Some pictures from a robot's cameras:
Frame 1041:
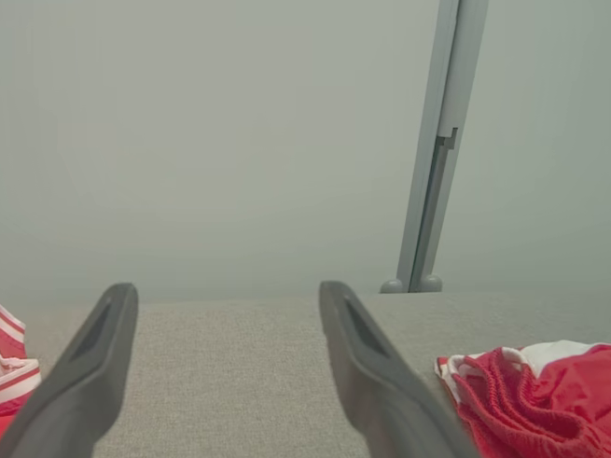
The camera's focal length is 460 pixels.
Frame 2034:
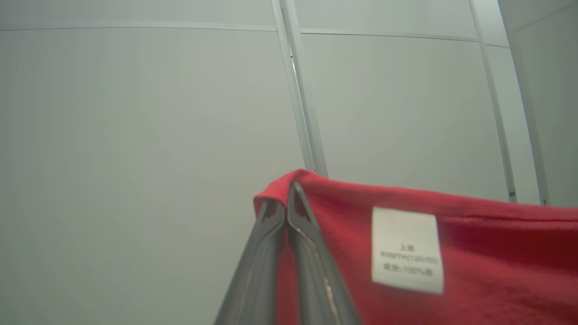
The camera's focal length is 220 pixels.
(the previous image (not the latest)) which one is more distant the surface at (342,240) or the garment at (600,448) The surface at (342,240).
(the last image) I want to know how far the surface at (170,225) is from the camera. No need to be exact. 0.55 m.
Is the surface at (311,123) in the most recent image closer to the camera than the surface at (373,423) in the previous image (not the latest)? No.
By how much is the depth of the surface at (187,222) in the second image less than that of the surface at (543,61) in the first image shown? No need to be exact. 0.21 m.
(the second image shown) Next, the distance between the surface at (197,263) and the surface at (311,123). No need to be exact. 0.51 m.
